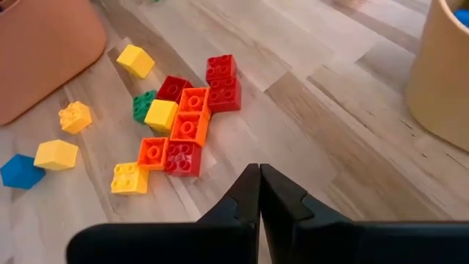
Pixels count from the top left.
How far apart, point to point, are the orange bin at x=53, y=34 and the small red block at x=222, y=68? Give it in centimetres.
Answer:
23.5 centimetres
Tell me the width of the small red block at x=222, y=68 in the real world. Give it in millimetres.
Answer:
35 millimetres
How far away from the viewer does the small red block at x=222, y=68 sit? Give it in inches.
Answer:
10.8 inches
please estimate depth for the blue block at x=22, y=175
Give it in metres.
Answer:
0.298 metres
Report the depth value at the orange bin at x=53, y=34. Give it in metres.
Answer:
0.309 metres
